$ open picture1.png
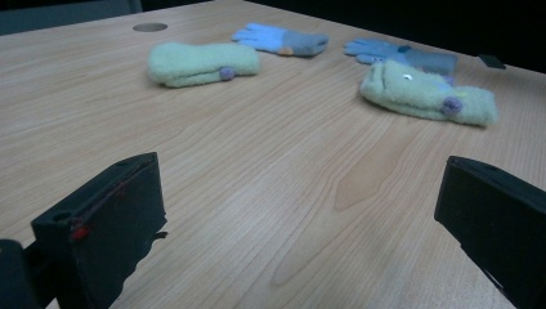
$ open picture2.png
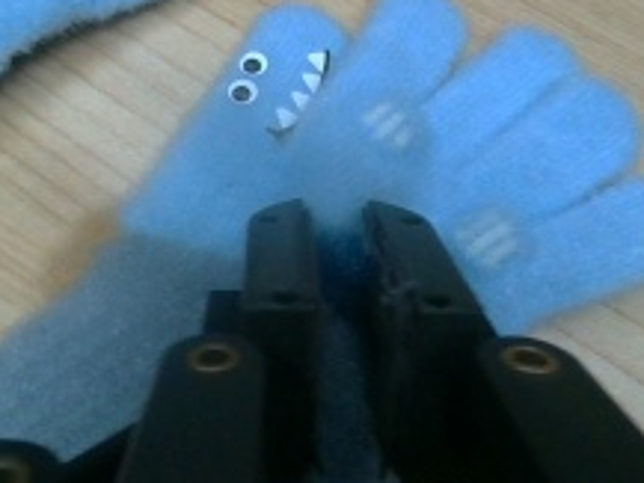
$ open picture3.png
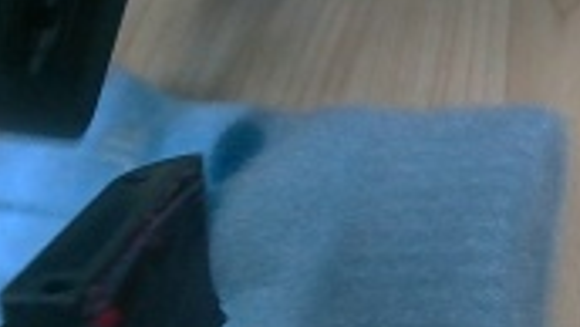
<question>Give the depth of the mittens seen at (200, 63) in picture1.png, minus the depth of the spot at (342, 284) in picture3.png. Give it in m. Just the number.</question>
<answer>0.157</answer>
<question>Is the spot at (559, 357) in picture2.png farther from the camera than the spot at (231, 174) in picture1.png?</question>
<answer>Nope.</answer>
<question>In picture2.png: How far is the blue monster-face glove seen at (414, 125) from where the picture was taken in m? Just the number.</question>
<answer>0.113</answer>
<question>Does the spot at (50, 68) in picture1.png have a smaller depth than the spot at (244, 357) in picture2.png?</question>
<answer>Nope.</answer>
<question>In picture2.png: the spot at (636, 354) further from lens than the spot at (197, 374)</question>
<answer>Yep.</answer>
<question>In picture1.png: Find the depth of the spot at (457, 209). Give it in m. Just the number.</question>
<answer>0.081</answer>
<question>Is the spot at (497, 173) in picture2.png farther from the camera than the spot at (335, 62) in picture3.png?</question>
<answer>Nope.</answer>
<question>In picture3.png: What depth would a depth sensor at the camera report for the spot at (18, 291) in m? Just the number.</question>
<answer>0.071</answer>
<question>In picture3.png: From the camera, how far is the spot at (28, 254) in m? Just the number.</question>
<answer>0.150</answer>
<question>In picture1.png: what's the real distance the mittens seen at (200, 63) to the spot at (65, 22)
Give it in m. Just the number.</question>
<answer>1.604</answer>
